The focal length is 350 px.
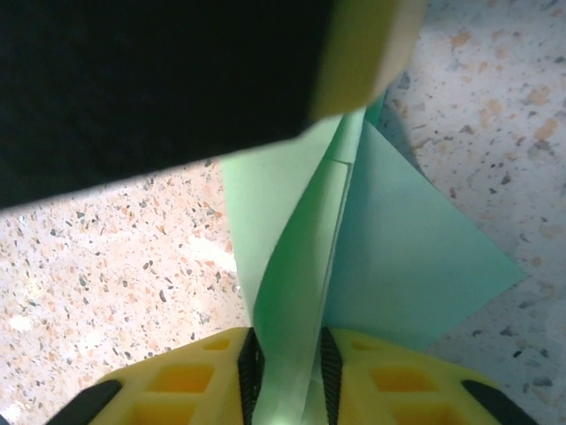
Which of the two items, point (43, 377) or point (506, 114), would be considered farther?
point (43, 377)

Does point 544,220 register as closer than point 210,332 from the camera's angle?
Yes

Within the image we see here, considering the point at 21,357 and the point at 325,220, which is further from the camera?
the point at 21,357

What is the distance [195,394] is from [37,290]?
12.2cm

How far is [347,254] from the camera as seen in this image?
86 mm

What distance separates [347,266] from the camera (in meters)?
0.087

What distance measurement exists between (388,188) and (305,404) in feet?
0.198

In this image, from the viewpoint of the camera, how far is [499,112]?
7.4 cm

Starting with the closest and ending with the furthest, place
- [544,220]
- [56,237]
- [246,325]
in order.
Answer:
[544,220]
[246,325]
[56,237]

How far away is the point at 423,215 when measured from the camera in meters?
0.080

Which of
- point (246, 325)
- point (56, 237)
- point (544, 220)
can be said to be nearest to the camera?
point (544, 220)

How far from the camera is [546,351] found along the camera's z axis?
0.075 meters

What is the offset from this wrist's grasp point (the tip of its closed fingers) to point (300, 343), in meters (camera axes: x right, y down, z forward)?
(0.003, -0.003, -0.007)

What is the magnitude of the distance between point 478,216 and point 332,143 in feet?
0.121

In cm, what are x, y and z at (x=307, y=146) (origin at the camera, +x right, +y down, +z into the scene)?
(0.5, -1.5, 7.7)

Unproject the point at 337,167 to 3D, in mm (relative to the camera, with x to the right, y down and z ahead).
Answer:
(12, -11, 77)

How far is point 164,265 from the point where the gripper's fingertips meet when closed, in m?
0.050

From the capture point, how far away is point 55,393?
145 millimetres

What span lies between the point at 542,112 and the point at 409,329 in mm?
56

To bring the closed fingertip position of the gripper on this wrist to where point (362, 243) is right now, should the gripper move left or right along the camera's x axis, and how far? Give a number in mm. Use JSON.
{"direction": "right", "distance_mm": 18}

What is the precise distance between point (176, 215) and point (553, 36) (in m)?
0.104

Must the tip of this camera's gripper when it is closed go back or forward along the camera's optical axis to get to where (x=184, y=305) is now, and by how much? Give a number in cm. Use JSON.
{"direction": "forward", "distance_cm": 2.0}

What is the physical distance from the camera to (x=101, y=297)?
0.420 ft

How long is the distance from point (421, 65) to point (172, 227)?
8.4cm

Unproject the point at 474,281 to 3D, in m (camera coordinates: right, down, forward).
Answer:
(0.043, 0.015, 0.078)

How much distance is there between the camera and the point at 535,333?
76 mm

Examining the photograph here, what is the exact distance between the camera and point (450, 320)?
0.266 feet
